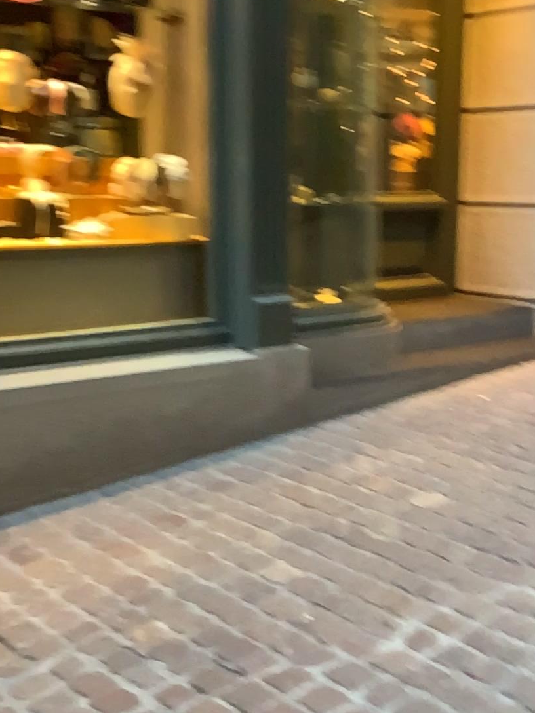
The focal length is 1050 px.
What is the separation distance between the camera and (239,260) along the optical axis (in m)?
3.87

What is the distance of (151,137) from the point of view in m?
4.27

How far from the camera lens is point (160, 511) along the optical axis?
3.33 meters

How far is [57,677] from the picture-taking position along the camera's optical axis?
2.37 meters

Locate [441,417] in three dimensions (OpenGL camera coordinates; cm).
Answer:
(68, -24, -406)

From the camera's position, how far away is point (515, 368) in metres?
4.65

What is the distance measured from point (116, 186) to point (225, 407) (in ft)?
3.32

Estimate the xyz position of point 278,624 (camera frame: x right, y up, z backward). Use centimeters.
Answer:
(3, -65, -256)

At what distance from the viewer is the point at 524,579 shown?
270 centimetres

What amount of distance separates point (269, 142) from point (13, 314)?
43.4 inches

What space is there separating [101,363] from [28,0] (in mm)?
1337

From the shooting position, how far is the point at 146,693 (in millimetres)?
2287

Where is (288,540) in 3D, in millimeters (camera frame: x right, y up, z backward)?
(62, -535, -3048)

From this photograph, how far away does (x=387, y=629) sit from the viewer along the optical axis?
250cm

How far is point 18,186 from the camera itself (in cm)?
399

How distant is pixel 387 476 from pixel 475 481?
0.96ft
